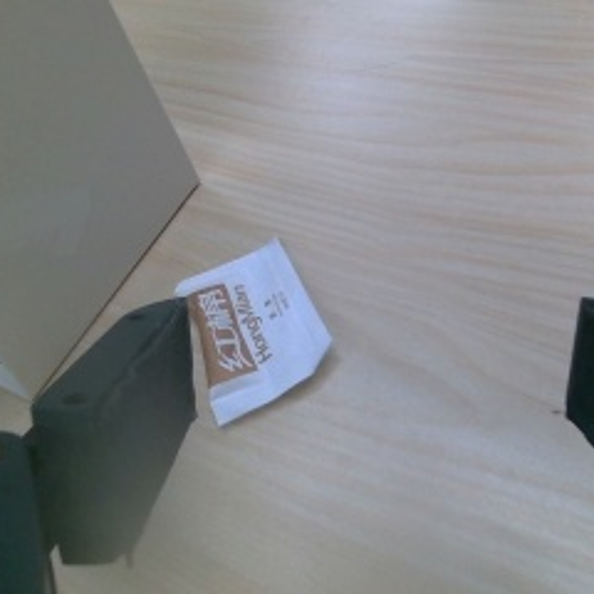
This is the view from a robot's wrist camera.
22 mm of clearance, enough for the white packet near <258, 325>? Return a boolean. false
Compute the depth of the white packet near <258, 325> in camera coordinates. Depth: 8.5 in.
